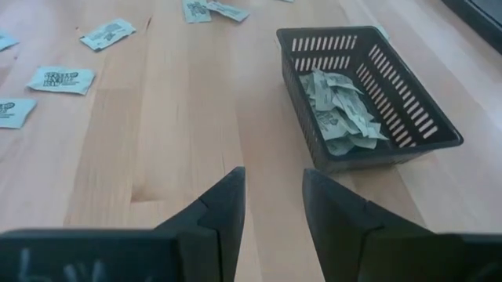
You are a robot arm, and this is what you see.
What's the sideways correction so the jaws line up with the black slotted bin located at column 349, row 51?
(A) 0.099 m left
(B) 0.099 m right
Answer: (B) 0.099 m right
Advance the TCP 0.51 m along its approach direction: would it remain short of the black slotted bin located at column 349, row 51?
(A) Yes
(B) No
Answer: (B) No
To get the black slotted bin located at column 349, row 51 straight ahead of the gripper, up or down in its camera view?
(A) up
(B) down
Answer: (A) up
